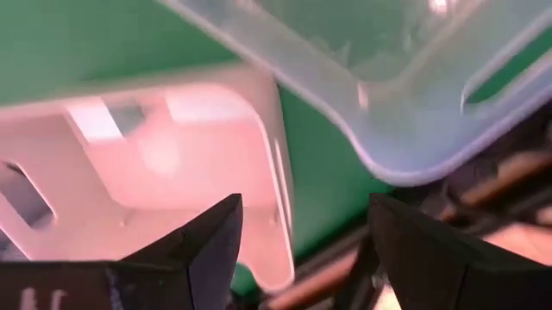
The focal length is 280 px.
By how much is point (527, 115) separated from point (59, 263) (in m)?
0.235

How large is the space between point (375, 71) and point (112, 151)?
0.767 ft

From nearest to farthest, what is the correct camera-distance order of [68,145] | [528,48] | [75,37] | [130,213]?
[528,48] → [75,37] → [68,145] → [130,213]

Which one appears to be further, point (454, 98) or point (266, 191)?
point (266, 191)

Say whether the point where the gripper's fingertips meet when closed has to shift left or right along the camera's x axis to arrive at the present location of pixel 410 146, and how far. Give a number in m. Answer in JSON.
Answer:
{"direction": "right", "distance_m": 0.052}

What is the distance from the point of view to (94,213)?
27.3cm

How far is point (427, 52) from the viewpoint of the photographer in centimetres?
16.5

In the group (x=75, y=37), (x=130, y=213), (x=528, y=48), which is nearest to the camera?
(x=528, y=48)

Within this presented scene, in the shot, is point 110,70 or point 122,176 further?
point 122,176

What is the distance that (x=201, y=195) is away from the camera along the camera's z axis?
0.269m

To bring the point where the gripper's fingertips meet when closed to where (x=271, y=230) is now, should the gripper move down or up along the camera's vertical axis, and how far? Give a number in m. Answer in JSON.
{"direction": "down", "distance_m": 0.050}

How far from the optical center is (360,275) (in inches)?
8.60

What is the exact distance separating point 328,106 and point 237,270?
25.4cm

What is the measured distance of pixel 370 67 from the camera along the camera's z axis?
0.587ft

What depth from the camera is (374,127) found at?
0.485 ft

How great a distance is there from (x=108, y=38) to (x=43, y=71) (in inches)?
2.95

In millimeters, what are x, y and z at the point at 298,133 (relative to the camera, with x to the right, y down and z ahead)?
(17, -18, 220)

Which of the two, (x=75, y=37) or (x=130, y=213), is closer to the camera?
(x=75, y=37)

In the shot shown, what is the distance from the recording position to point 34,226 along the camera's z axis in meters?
0.236

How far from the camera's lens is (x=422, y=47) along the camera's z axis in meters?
0.166

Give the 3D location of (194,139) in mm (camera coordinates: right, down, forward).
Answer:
(-70, -14, 236)

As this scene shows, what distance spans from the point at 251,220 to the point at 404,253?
0.195 metres

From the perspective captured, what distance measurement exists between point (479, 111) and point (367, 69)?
0.075m

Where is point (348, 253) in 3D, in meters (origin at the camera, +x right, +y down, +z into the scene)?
(0.069, 0.094, 0.269)

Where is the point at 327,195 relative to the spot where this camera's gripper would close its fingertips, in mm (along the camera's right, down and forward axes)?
(34, 15, 138)

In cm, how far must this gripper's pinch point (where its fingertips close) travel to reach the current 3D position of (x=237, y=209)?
2.9

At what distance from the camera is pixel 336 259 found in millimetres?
277
